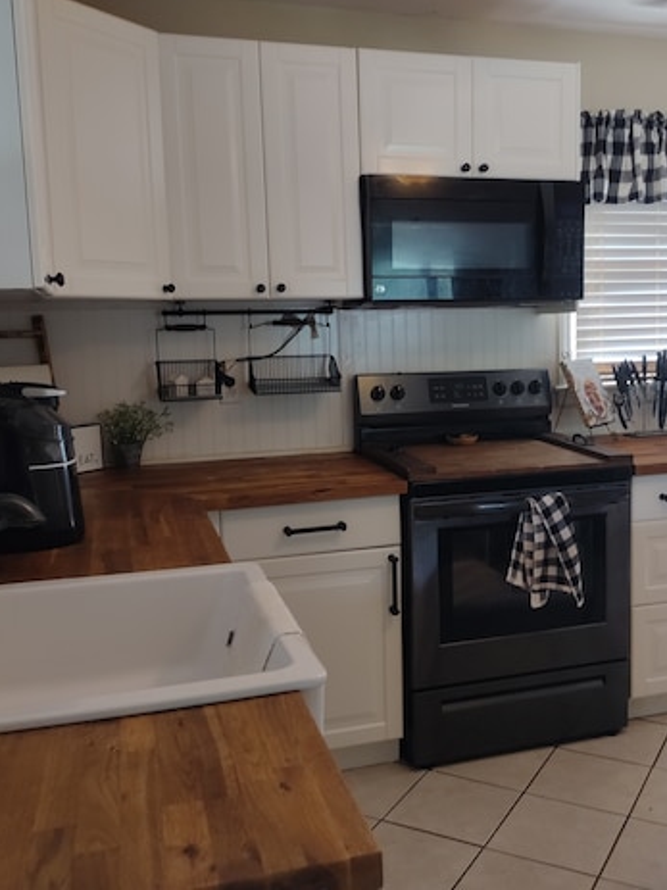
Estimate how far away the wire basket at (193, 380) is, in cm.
280.5
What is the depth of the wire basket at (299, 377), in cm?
290.6
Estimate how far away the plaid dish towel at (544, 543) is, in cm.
248.8
